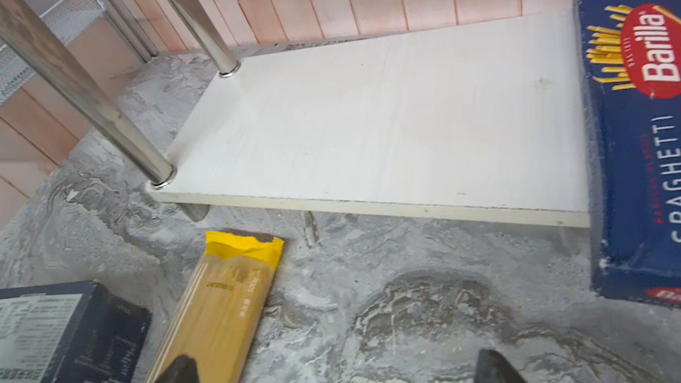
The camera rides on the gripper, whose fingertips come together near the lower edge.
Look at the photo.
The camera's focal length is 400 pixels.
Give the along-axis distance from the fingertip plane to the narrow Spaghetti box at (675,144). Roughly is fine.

Only counting the approach direction, the narrow Spaghetti box at (675,144) is forward of the fingertip plane by 0.11 meters.

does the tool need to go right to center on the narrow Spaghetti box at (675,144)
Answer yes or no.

Yes.

